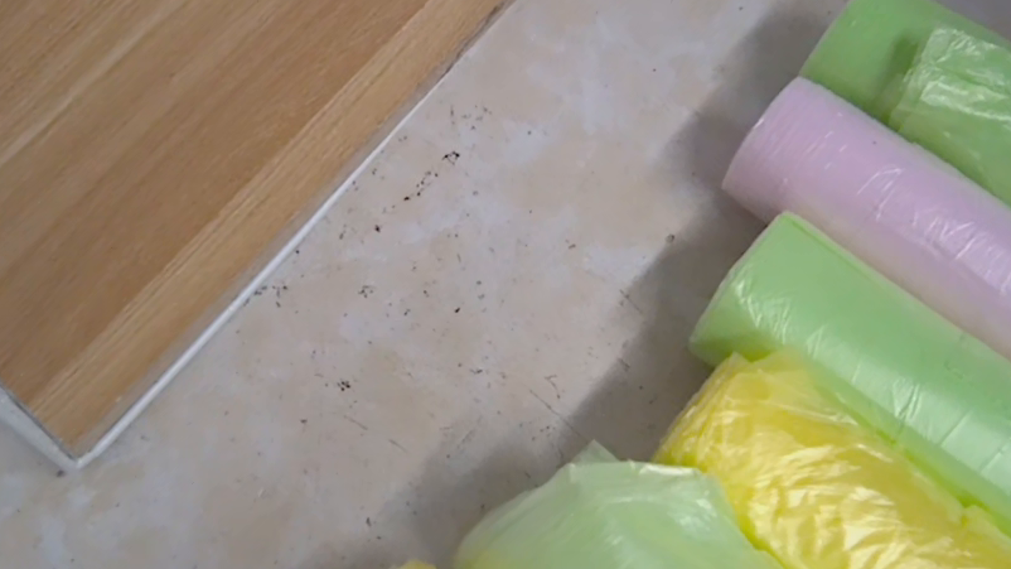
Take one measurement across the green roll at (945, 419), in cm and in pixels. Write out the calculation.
True size ≈ 3.9 cm
Endpoints: (916, 463), (993, 350)
Size in pixels = √((993 - 916)² + (463 - 350)²) = 137 px
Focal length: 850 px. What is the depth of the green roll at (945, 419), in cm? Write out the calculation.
Distance from the camera = focal length × true size / size in pixels = 850 × 3.9 / 137 = 24.2 cm
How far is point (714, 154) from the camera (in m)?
0.310
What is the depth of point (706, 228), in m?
0.299
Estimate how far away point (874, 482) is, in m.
0.219
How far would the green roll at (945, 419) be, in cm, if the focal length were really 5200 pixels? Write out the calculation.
Distance from the camera = focal length × true size / size in pixels = 5200 × 3.9 / 137 = 148.0 cm
